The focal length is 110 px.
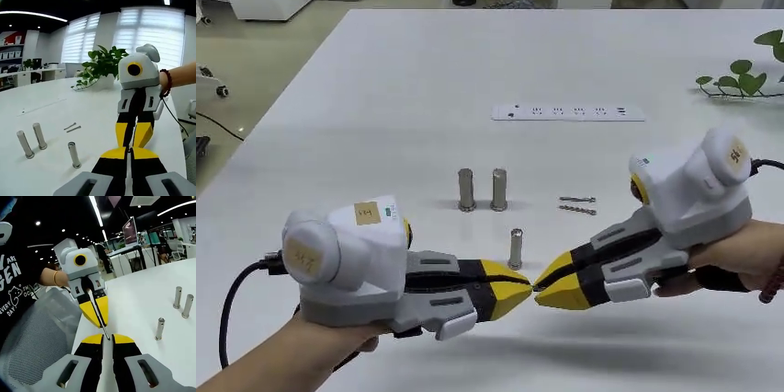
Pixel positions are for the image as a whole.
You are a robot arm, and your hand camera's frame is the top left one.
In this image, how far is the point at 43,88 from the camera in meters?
0.76

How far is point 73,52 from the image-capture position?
371.6cm

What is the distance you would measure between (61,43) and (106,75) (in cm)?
444.1

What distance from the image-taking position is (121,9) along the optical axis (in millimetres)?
2266

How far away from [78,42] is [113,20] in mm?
1522

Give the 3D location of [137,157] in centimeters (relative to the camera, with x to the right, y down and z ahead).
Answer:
(3.1, 5.2, 7.8)

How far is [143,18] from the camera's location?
1.97 m

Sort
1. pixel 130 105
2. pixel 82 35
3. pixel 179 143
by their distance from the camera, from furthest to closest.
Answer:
pixel 82 35
pixel 179 143
pixel 130 105

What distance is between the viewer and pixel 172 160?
17.9 centimetres

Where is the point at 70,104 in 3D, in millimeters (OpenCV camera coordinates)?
(-139, 30, 511)

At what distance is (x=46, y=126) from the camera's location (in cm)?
31.8

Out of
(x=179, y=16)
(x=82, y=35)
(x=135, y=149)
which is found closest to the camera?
(x=135, y=149)

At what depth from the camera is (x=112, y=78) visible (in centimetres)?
84.3

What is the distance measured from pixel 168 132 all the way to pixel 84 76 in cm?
69.6

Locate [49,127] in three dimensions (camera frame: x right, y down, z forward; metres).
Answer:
(-0.166, 0.092, 0.314)

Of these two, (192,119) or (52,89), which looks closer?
(52,89)

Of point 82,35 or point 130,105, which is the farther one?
point 82,35

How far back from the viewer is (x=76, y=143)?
10.25 inches

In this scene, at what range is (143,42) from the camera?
211.7cm

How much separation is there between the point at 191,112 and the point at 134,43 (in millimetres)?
2034

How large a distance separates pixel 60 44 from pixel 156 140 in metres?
5.10

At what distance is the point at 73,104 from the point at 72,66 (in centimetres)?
139.5

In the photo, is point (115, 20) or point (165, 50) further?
point (115, 20)
